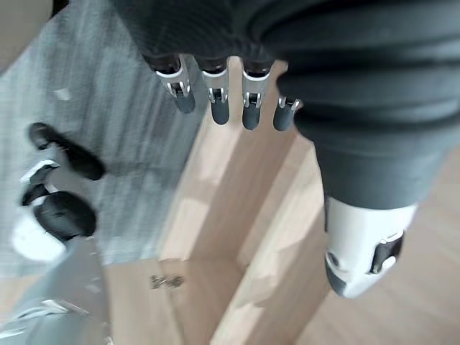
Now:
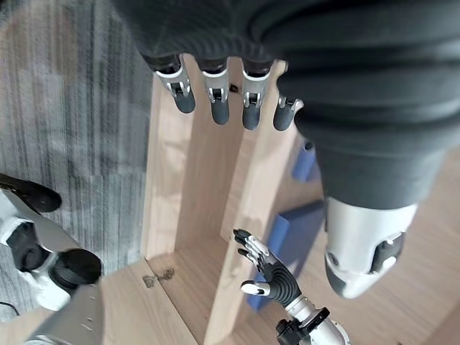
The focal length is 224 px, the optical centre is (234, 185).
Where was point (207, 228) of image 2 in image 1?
[226, 246]
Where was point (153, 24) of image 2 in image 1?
on the gripper
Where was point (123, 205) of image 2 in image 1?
[154, 197]
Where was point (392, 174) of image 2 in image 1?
on the gripper
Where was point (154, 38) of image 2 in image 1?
on the gripper
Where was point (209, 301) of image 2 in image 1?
[212, 323]
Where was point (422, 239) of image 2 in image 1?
out of view
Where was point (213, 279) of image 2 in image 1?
[221, 300]
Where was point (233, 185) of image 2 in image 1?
[263, 207]
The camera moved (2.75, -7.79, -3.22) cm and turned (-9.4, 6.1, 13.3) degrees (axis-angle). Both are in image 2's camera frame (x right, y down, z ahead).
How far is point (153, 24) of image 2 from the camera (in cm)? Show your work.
Same point in image 1: it moves with the camera, so can't triangulate
Estimated depth ≈ 7.4 cm
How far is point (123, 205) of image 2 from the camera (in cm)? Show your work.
Same point in image 1: (154, 197)
Lens distortion: small
Corrected for the turn = (154, 197) rotated by (9.4, -6.1, -13.3) degrees = (127, 182)
Shift in y = 182 - 205 = -23 px
Pixels from centre = 182 - 185 = -3 px
Depth = (focal length * move down - pixels from centre * move ahead) / shift = (224 * (-7.79) - (-3) * (-3.22)) / (-23) = (-1744.96 - 9.66) / (-23) = -1754.62 / (-23) = 76.3 cm
